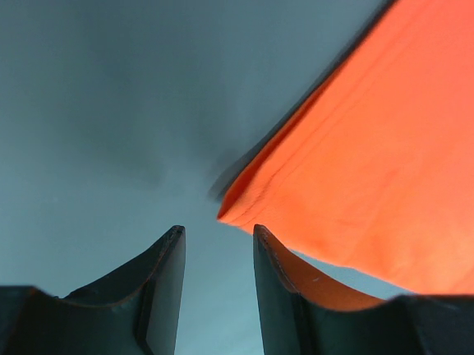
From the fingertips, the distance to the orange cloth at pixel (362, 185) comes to 0.085 m.
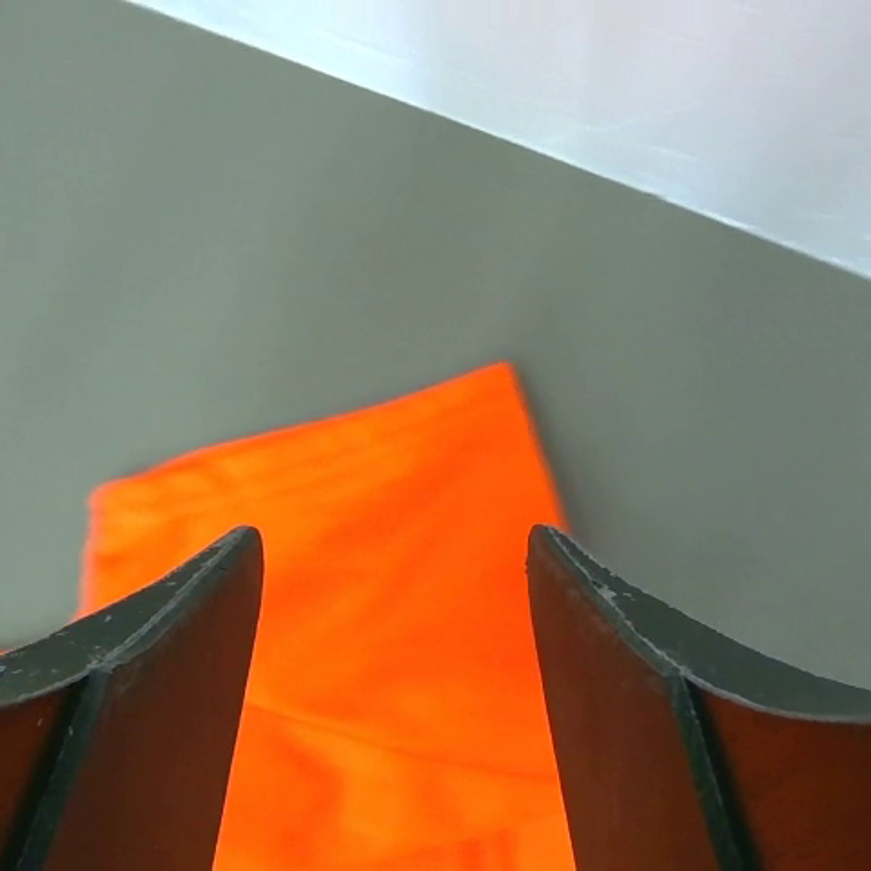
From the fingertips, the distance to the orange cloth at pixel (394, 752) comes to 0.098 m.
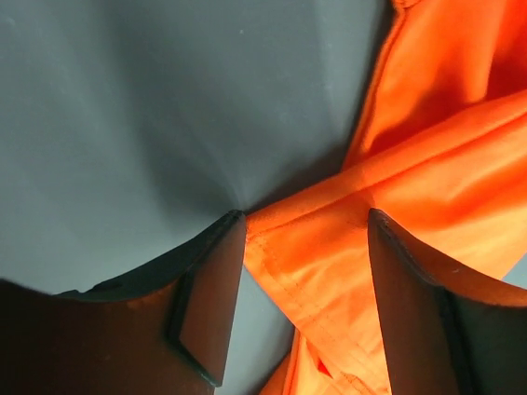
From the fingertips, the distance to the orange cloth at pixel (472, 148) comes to 0.077 m.
